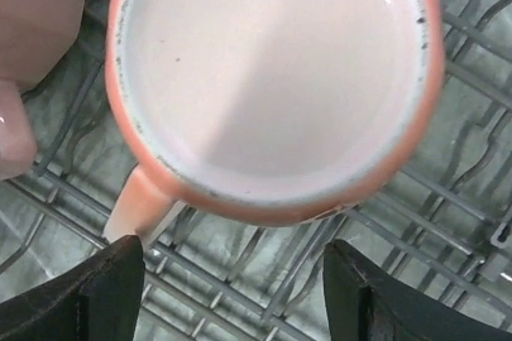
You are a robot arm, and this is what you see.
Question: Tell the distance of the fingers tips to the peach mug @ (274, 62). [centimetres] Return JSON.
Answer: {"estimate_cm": 5.9}

